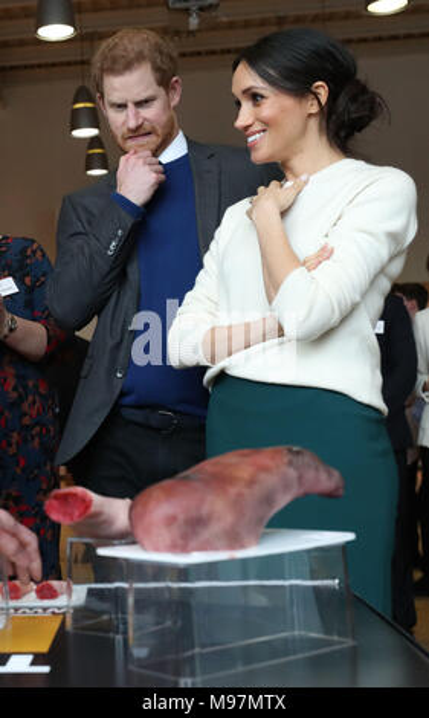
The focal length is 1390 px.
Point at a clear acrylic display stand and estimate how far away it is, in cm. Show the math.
Pixel: (216, 604)
Edge pixels: (72, 607), (350, 598)
Apparent size = sqrt((350 - 72)**2 + (607 - 598)**2) = 278 px
Real size ~ 36.4 cm
Distance from the camera = focal length * real size / apparent size = 1390 * 36.4 / 278 = 182.0 cm
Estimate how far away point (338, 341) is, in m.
2.502
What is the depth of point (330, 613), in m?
1.864
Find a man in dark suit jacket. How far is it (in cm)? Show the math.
Pixel: (139, 272)
Edge pixels: (121, 492), (158, 38)
Apparent size = sqrt((158 - 121)**2 + (492 - 38)**2) = 456 px
Real size ~ 98.6 cm
Distance from the camera = focal length * real size / apparent size = 1390 * 98.6 / 456 = 300.6 cm
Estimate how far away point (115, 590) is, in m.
1.953
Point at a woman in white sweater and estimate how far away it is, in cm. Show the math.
Pixel: (293, 309)
Edge pixels: (293, 29), (358, 593)
Apparent size = sqrt((358 - 293)**2 + (593 - 29)**2) = 568 px
Real size ~ 103.8 cm
Distance from the camera = focal length * real size / apparent size = 1390 * 103.8 / 568 = 254.0 cm
